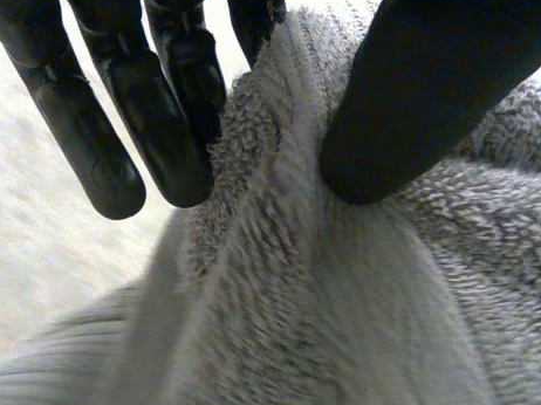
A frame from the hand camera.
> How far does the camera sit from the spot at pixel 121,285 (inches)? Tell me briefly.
I'd estimate 24.2 in.
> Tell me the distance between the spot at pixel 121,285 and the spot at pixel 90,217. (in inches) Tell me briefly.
About 4.0 in.
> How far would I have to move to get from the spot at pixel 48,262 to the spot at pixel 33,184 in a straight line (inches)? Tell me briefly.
It comes to 4.1 in.
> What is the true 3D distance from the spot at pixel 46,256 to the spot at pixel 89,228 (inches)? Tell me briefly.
~2.7 in
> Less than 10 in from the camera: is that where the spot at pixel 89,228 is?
No
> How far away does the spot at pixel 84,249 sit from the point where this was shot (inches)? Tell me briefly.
23.4 in, roughly.
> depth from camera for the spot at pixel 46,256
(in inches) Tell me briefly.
It's about 22.0 in away.
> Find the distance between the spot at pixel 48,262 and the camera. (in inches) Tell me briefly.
Depth: 22.1 in.
